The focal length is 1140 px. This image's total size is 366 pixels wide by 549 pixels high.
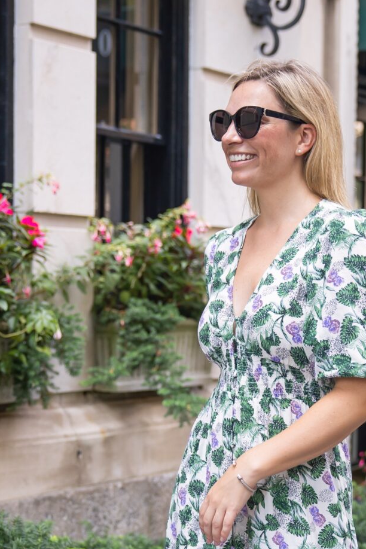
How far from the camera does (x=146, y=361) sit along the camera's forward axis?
5400mm

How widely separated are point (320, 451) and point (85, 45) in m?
3.42

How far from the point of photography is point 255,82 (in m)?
2.65

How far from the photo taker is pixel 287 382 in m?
2.52

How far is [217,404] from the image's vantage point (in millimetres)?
2637

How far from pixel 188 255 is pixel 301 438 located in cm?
328

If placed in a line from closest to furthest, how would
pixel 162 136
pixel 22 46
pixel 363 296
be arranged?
pixel 363 296
pixel 22 46
pixel 162 136

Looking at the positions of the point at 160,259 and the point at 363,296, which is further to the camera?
the point at 160,259

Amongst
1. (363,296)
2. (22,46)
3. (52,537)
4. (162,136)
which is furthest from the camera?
(162,136)

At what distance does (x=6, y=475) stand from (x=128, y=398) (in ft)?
2.95

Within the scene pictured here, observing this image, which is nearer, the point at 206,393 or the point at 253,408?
the point at 253,408

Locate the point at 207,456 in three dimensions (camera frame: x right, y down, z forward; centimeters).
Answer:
(6, 42, 260)

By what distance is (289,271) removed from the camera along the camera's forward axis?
8.24 feet

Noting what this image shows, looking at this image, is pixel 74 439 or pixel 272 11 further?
pixel 272 11

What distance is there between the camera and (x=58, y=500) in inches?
205

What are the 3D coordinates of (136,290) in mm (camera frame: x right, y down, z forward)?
(-219, 76, 5394)

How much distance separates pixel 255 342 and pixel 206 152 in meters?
3.66

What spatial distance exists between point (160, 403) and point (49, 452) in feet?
2.79

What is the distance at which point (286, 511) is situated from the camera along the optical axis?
2466mm

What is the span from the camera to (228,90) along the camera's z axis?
6.14 metres

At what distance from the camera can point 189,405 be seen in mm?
5505

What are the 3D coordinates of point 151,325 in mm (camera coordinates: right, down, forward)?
(-150, 241, 5391)

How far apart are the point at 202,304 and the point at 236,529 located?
3.15 metres
